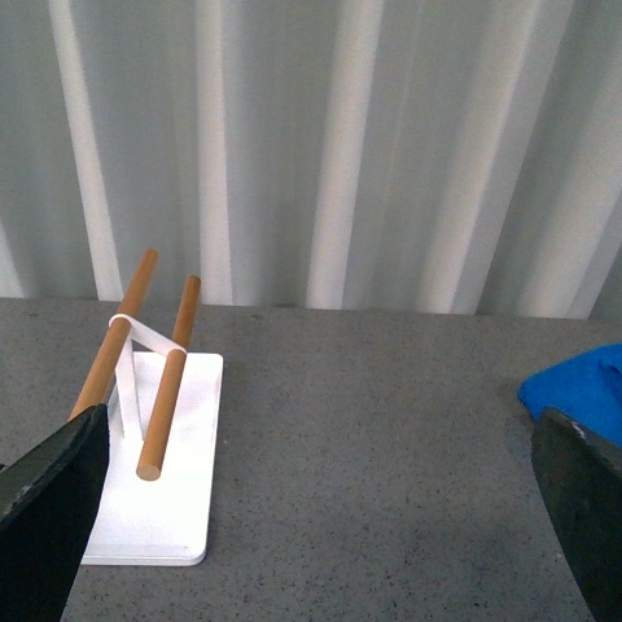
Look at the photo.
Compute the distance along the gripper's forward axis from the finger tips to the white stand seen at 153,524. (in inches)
7.4 inches
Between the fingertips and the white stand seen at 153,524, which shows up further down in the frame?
the white stand seen at 153,524
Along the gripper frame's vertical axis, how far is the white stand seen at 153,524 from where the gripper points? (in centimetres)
26.7 centimetres down
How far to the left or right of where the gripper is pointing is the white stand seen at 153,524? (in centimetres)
9.8 centimetres to the left
